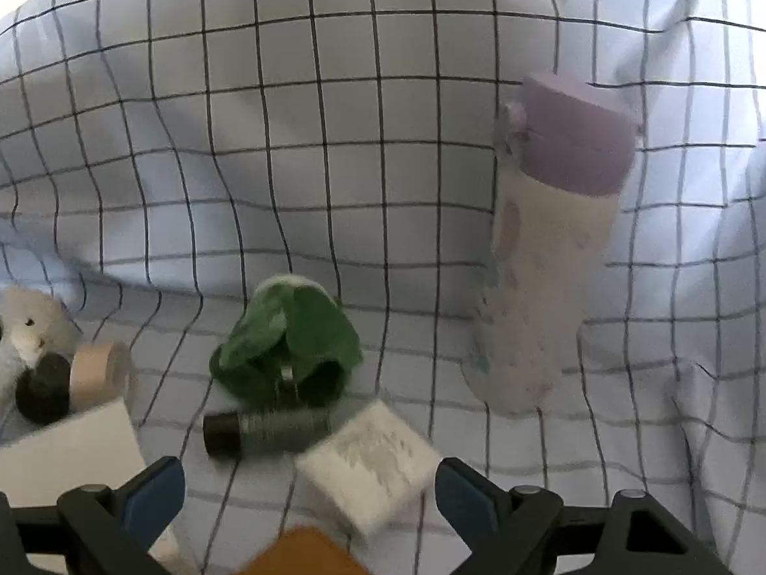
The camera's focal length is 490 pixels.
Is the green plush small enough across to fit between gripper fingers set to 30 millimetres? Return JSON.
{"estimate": false}
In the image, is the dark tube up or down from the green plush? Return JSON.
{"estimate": "down"}
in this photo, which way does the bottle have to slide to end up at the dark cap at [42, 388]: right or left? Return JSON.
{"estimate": "left"}
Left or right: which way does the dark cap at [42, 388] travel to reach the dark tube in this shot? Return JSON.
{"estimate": "right"}
